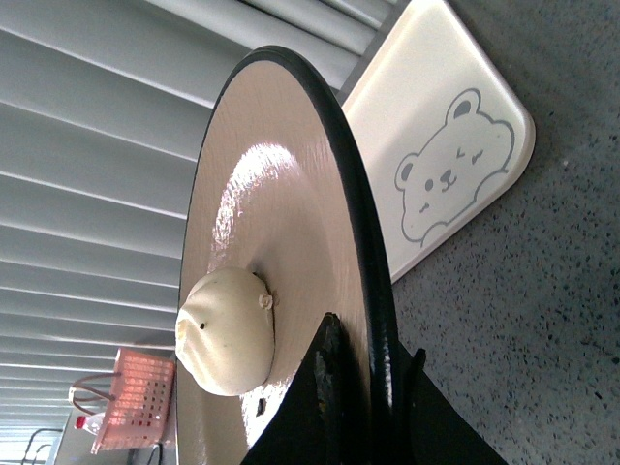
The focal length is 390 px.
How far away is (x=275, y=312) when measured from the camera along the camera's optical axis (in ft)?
0.54

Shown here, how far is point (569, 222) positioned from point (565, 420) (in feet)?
0.30

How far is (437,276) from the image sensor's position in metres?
0.26

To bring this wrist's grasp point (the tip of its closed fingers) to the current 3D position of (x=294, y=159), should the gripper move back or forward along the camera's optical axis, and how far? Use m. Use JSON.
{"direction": "forward", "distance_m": 0.037}

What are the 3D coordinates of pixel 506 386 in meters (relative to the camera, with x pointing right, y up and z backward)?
(0.100, -0.076, -0.195)

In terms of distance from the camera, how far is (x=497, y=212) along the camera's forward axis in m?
0.23

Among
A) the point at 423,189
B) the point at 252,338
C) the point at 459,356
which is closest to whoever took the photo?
the point at 252,338

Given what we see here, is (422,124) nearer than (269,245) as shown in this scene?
No

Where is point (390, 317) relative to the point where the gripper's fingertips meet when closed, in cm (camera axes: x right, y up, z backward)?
(0.6, 0.8, 3.2)

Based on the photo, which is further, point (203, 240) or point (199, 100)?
point (199, 100)

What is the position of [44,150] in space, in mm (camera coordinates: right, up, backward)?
(-427, 139, -613)

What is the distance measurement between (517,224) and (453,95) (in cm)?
13.2

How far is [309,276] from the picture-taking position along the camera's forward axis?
13.8cm

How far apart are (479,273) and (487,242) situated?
0.063 ft

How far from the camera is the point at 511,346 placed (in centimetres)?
19.8

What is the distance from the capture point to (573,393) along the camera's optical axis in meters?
0.17

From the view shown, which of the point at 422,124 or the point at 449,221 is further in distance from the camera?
the point at 422,124

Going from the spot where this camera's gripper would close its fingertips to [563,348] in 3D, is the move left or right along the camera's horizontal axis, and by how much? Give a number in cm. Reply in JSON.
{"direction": "right", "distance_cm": 10.8}

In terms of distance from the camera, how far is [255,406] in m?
0.18

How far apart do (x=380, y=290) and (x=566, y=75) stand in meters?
0.22

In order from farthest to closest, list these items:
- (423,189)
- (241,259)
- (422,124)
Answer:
(422,124) → (423,189) → (241,259)

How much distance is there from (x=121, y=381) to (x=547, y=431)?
1.15 meters

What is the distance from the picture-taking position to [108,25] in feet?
1.53

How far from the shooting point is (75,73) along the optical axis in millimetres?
523

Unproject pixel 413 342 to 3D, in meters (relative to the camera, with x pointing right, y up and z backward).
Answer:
(0.071, -0.073, -0.266)

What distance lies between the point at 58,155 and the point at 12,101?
117 millimetres

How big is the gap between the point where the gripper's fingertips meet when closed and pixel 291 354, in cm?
5.6
